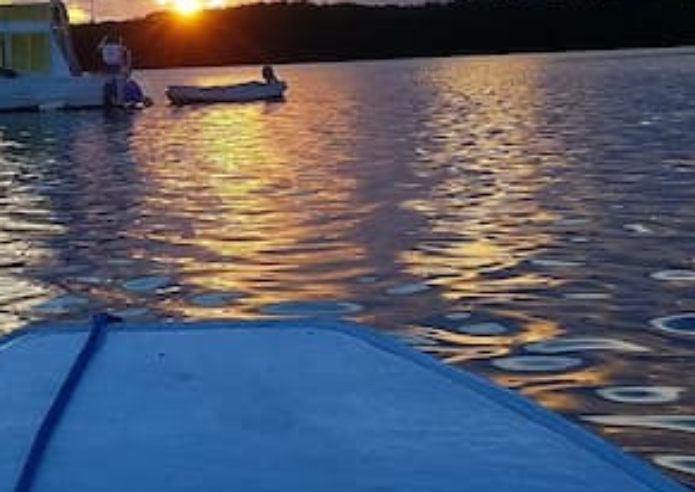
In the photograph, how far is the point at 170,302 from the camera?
10121mm

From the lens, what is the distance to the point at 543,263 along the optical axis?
11215mm

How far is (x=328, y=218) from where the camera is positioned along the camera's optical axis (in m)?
14.9

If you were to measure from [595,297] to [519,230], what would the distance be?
360 cm

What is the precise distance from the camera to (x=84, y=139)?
30983 mm

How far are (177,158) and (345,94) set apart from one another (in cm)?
3497

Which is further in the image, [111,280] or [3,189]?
[3,189]

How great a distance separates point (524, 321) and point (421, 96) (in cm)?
4382

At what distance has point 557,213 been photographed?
14.4 meters

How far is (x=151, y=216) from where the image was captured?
15.7 m

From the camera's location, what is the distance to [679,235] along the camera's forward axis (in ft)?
41.3

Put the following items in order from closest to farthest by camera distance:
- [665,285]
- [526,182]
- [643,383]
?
[643,383], [665,285], [526,182]

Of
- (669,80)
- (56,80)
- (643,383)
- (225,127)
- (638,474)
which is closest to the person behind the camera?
(638,474)

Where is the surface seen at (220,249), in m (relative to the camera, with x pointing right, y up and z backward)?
(-1.28, -0.03, -12.83)

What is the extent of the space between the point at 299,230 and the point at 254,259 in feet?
6.21

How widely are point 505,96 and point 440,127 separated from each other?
60.2 ft

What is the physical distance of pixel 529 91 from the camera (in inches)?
2085

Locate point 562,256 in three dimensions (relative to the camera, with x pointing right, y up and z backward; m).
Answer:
(1.88, -0.08, -11.54)

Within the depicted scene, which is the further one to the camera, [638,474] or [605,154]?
[605,154]

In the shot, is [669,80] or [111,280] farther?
[669,80]

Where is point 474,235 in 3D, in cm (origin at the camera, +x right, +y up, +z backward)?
(126, 12, -1304)

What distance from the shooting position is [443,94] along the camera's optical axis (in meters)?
53.9

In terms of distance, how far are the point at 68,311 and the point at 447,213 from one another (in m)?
6.01
